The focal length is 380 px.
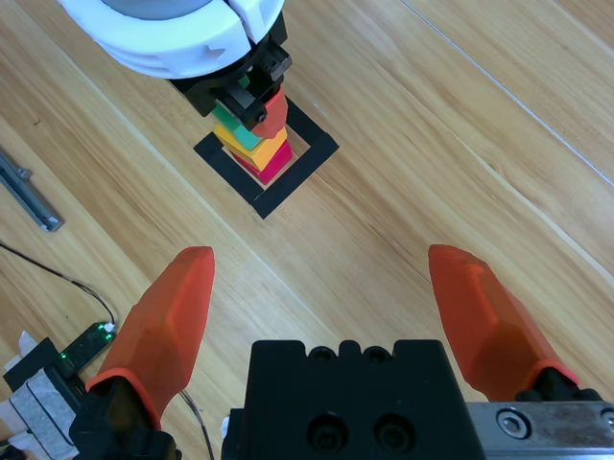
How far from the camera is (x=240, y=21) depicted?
137 mm

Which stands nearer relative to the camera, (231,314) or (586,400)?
(586,400)

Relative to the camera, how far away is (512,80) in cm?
36.5

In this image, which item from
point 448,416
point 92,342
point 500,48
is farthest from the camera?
point 500,48

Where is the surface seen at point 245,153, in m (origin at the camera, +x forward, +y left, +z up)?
(0.282, 0.046, 0.063)

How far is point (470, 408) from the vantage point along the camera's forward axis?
0.074 m

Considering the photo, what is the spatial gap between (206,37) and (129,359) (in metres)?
0.112

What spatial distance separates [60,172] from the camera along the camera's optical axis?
37.7cm

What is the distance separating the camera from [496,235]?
350 mm

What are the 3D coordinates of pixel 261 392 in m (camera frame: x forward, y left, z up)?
(0.072, 0.009, -0.030)

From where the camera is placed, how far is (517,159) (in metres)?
0.356

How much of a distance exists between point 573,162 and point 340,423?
1.287 ft

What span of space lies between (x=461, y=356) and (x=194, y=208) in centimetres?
30.3

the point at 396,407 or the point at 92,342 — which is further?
the point at 92,342

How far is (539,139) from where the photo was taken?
14.07 inches

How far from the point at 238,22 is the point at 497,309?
12.9 centimetres

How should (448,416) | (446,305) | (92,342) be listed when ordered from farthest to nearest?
1. (92,342)
2. (446,305)
3. (448,416)

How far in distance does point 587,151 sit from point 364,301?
0.256m

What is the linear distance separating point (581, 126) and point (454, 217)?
15.3cm

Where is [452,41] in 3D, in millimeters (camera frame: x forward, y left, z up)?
(373, -146, 197)

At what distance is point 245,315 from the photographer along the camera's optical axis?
35.3 centimetres

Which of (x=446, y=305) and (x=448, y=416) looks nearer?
(x=448, y=416)

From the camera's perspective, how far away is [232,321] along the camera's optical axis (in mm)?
353
